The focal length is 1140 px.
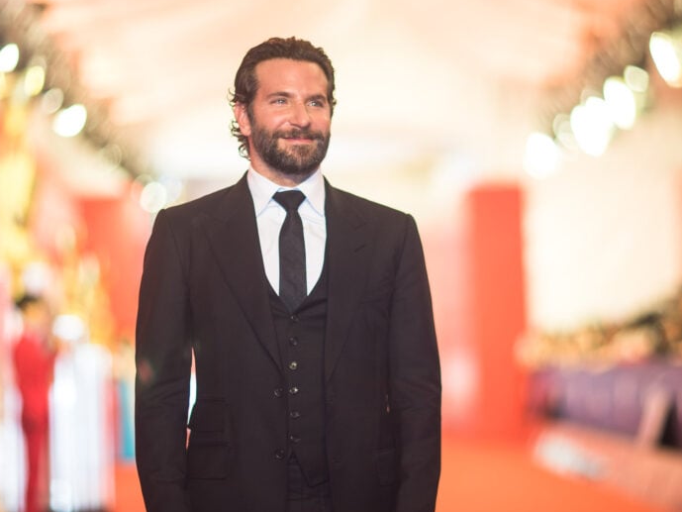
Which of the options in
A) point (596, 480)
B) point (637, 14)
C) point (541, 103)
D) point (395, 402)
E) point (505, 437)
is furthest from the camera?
point (505, 437)

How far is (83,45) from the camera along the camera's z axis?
8.90 m

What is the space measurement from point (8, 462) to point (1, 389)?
6.72ft

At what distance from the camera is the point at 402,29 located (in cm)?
1094

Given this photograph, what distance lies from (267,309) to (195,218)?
0.64ft

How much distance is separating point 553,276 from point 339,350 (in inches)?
495

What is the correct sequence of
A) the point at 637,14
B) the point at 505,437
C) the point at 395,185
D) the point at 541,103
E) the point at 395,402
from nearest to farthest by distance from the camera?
the point at 395,402 → the point at 637,14 → the point at 541,103 → the point at 505,437 → the point at 395,185

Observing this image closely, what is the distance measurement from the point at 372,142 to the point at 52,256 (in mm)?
4521

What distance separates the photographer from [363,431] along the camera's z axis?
1.69m

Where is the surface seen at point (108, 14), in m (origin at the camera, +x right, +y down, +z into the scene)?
(-1.66, -1.72, 8.30)

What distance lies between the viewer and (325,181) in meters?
1.84

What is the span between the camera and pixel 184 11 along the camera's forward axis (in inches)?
344

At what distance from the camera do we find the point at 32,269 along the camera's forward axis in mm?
10578

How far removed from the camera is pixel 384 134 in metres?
14.2

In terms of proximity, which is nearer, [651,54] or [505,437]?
[651,54]

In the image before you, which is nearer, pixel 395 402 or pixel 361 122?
pixel 395 402

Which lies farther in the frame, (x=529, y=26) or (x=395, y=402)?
(x=529, y=26)

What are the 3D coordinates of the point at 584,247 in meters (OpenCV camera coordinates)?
(2.89, -0.11, 13.47)

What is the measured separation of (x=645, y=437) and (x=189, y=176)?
876 cm

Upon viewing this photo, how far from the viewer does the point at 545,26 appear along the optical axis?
9.63 m

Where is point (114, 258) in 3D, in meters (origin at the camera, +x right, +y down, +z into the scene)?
(-2.71, 0.04, 13.81)

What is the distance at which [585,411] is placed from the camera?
34.1 feet

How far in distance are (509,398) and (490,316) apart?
0.97 meters
